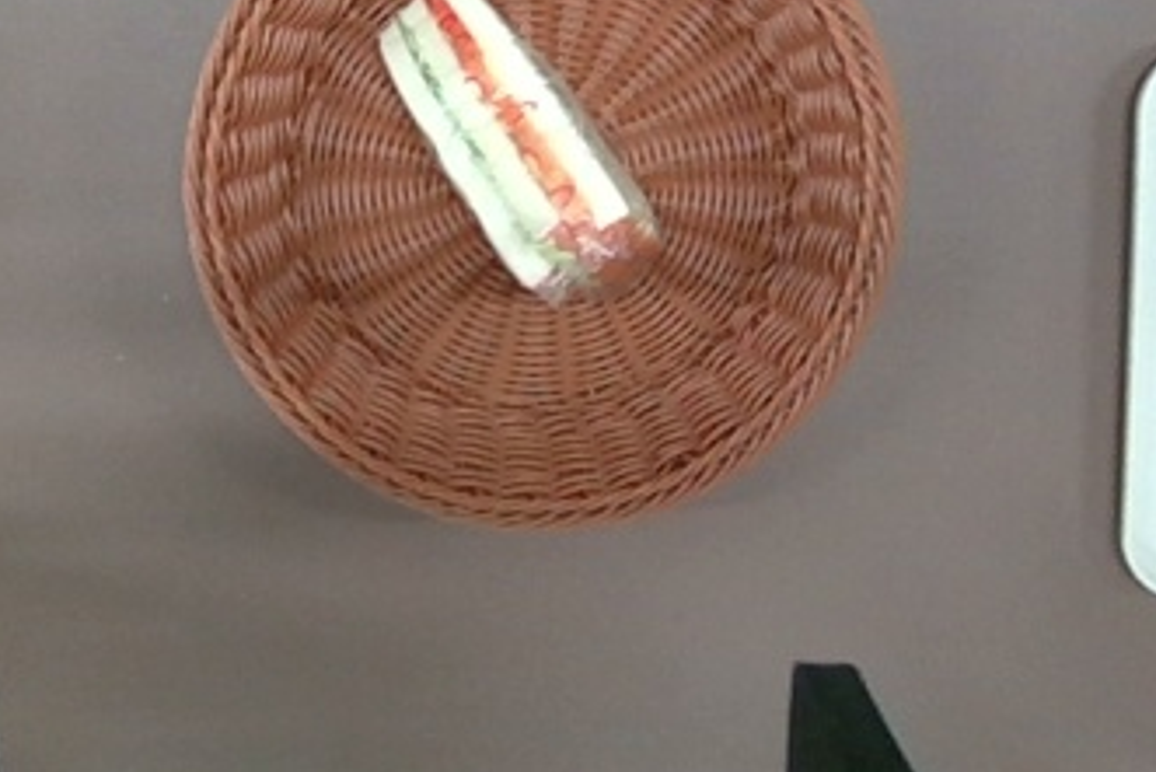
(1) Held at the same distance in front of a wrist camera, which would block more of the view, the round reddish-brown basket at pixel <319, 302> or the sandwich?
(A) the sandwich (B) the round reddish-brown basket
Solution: (B) the round reddish-brown basket
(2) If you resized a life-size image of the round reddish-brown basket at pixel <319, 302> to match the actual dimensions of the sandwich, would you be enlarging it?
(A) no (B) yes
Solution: (A) no
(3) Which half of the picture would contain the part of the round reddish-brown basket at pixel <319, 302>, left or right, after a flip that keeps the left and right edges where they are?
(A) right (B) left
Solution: (B) left
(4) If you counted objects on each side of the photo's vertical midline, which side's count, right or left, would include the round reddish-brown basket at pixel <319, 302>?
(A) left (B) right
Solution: (A) left
